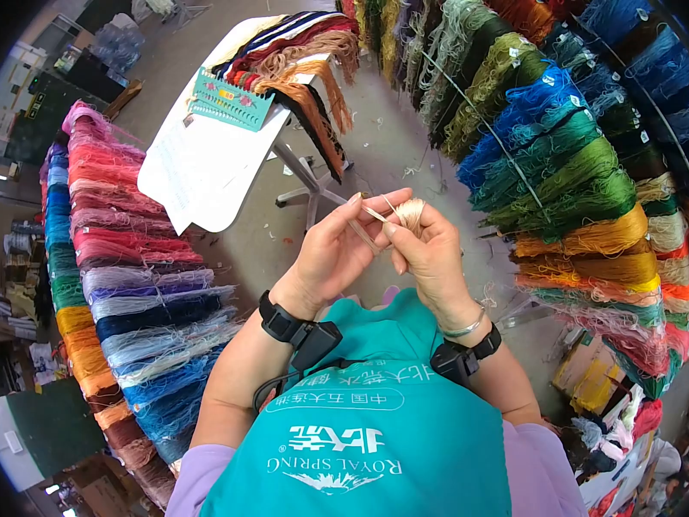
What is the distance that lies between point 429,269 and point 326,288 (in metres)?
0.12

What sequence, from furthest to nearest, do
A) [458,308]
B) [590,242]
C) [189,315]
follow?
1. [189,315]
2. [590,242]
3. [458,308]

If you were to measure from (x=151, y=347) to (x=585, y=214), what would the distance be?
103.2cm

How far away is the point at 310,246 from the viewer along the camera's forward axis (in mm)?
269

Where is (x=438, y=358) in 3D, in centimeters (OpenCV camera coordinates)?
(10.3, 11.0, 26.4)

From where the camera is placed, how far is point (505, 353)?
0.27 m

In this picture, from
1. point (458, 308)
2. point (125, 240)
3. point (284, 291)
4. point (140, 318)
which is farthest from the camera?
point (125, 240)

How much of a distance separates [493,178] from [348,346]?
24.88 inches

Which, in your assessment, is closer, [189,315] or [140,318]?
[140,318]

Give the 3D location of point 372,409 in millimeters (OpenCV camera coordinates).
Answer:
(24, 136, 211)

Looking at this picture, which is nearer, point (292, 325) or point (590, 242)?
point (292, 325)

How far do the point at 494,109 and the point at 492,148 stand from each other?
0.12 m

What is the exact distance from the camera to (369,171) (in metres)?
1.37

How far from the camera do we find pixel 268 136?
447mm

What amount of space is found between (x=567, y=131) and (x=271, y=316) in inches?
22.53

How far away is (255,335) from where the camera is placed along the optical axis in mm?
287

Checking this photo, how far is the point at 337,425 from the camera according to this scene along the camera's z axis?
0.19 metres

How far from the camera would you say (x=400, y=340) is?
37.1 centimetres

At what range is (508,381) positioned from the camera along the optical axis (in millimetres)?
257

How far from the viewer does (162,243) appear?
0.77 meters

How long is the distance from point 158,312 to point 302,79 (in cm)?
69.5

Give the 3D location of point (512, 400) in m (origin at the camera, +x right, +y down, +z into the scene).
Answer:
(0.214, 0.181, 0.253)
